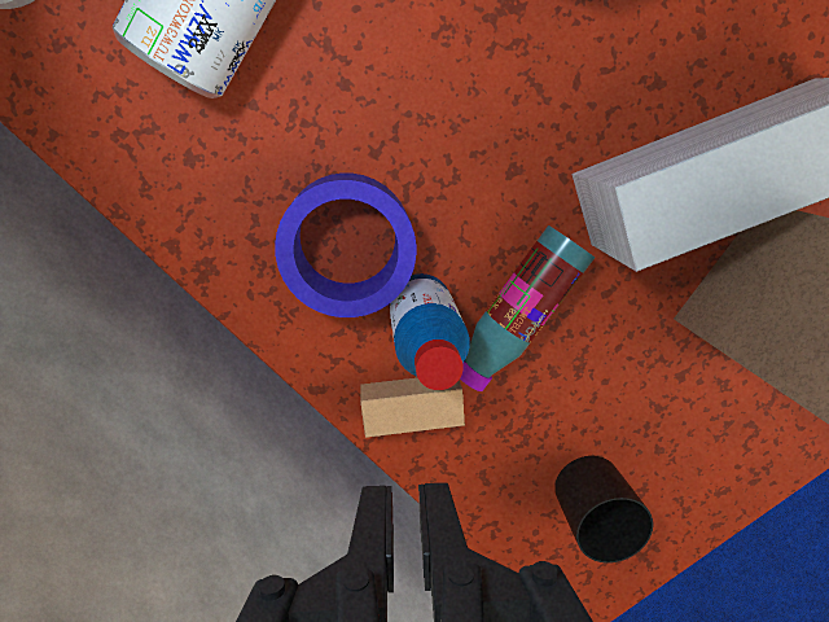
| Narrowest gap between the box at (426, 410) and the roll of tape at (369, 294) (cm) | 7.9 |
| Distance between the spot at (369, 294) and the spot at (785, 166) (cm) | 29.8 |
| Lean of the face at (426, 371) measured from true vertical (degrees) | 90 |
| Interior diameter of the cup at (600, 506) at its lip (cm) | 6.4 |
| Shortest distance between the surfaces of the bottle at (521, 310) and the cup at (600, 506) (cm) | 12.9 |
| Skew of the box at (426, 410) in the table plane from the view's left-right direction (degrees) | 5 |
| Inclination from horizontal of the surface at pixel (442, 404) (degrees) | 0 |
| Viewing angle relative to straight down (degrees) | 20 |
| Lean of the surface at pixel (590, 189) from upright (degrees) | 0 |
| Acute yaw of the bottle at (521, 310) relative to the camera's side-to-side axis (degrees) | 56 |
